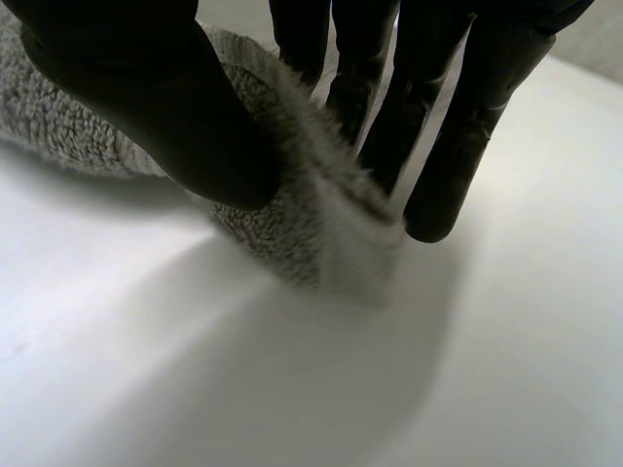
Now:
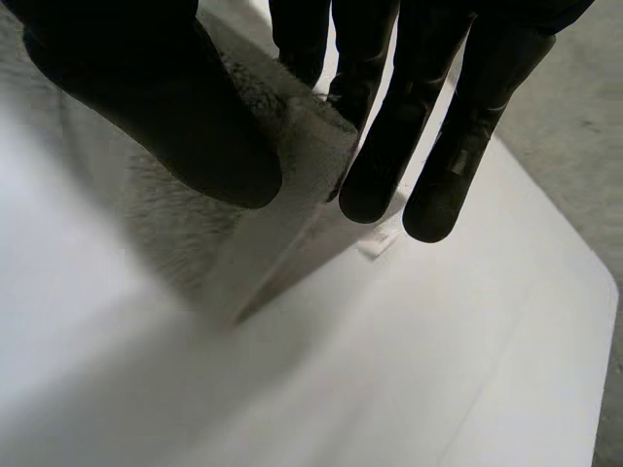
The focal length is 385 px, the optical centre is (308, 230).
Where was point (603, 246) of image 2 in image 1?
out of view
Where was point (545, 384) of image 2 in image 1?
out of view
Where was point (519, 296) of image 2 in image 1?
out of view
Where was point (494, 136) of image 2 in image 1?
[610, 82]
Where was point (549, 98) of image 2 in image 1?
out of view
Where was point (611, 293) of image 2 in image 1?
out of view
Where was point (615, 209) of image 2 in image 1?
out of view
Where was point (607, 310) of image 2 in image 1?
out of view
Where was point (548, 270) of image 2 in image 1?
out of view
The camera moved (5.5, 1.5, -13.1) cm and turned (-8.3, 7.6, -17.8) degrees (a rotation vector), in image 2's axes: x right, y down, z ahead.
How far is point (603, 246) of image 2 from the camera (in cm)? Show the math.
Match in image 1: out of view, so can't triangulate
Depth by eye: about 60.7 cm
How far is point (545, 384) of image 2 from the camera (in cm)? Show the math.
Match in image 1: out of view, so can't triangulate
Depth by eye: about 37.2 cm
